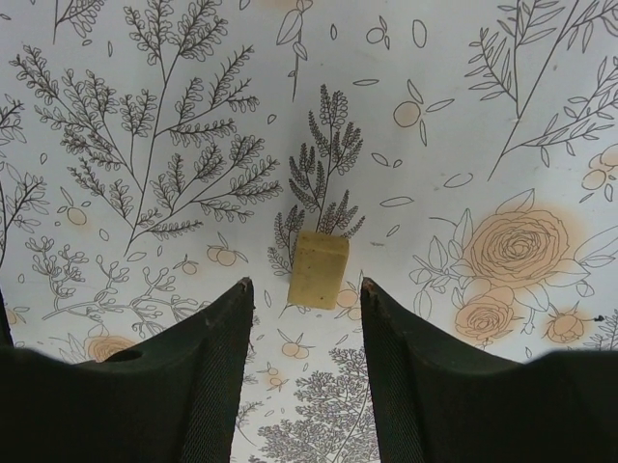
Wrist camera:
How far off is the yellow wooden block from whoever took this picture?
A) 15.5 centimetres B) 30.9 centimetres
A) 15.5 centimetres
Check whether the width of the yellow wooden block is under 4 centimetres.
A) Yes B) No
A) Yes
